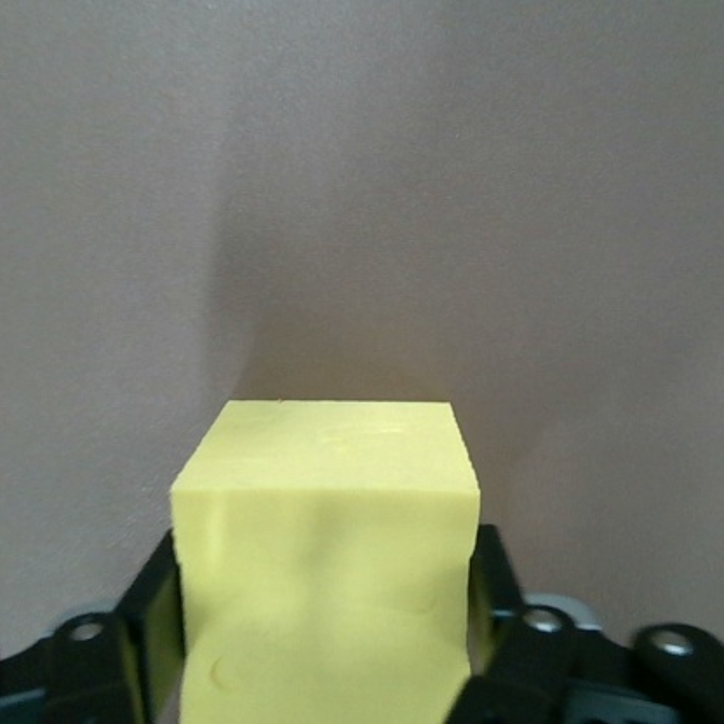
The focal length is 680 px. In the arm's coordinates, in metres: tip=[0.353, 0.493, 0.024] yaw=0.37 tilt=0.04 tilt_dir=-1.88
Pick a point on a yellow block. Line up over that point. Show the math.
Yellow block: pixel (324, 498)
Going straight down, the gripper lands at: (332, 554)
Error right in the picture ≈ 0.002 m
Error up in the picture ≈ 0.028 m
Picture right, in the arm's axes = (cos(yaw), sin(yaw)) = (cos(0.37), sin(0.37)) = (0.932, 0.362)
Picture up, in the arm's axes = (-sin(yaw), cos(yaw)) = (-0.362, 0.932)
Move = error right × picture right + error up × picture up = 0.002 × (0.932, 0.362) + 0.028 × (-0.362, 0.932) = (-0.008, 0.027) m
Goal = tip + move = (0.353, 0.493) + (-0.008, 0.027) = (0.345, 0.520) m
Length of the move = √((-0.008)² + 0.027²) = 0.028 m
Lined up before the move (within 0.02 m)? 0.028 ≥ 0.02, so no
